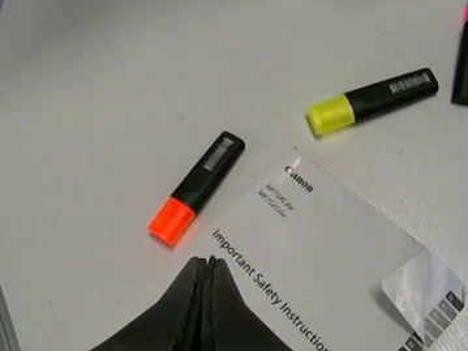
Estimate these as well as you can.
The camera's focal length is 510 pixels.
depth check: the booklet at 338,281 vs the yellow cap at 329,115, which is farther the yellow cap
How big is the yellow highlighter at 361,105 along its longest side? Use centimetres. about 10.7 cm
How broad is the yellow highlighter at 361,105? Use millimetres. about 26 mm
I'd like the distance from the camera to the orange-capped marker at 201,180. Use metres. about 0.413 m
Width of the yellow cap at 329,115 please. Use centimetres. about 3.4 cm
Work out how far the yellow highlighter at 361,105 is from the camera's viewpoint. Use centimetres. about 41.0 cm
